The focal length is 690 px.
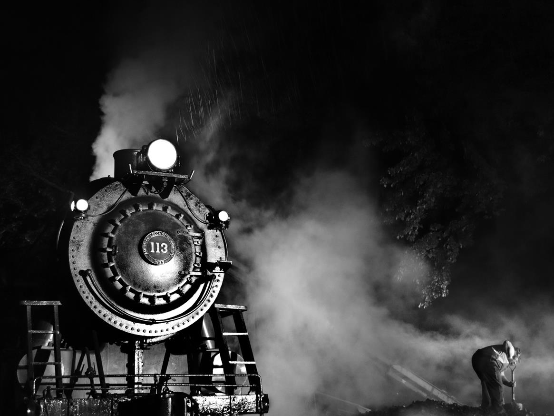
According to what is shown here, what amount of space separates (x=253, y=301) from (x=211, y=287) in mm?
4948

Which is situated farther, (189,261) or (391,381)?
(391,381)

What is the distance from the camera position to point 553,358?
12.1m

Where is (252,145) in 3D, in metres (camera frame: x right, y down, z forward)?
(-0.48, -1.22, 13.70)

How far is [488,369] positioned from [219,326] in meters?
3.61

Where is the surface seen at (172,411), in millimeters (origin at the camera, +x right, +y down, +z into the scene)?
(-891, 1726, 5806)

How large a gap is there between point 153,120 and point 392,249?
183 inches

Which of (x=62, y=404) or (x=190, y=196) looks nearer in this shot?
(x=62, y=404)

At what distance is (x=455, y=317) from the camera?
13.0m

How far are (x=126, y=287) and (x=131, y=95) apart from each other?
526 cm

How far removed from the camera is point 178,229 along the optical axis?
7.23 metres

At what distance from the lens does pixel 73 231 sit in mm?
6663

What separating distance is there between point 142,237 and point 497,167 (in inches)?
253

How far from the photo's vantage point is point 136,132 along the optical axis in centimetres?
1075

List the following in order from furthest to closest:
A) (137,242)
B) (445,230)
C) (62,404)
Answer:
1. (445,230)
2. (137,242)
3. (62,404)

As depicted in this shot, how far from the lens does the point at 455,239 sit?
37.5 feet

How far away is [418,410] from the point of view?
8848 mm

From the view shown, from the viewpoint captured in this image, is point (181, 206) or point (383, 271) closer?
point (181, 206)

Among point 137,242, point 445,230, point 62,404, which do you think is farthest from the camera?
point 445,230

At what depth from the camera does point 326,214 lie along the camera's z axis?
12449mm

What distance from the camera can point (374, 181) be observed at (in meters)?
12.2

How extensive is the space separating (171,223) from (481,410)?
445 cm

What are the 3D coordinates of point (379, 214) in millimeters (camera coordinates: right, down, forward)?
(1795, 122, 12061)
